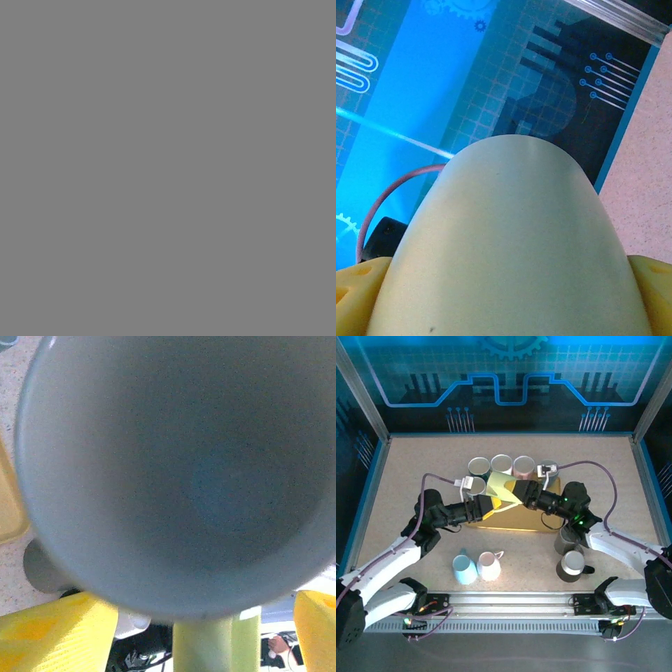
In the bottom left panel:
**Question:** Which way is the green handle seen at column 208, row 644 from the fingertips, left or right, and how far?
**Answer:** 0.1 centimeters to the right

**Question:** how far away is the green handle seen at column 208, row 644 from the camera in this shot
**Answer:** 6.0 centimeters

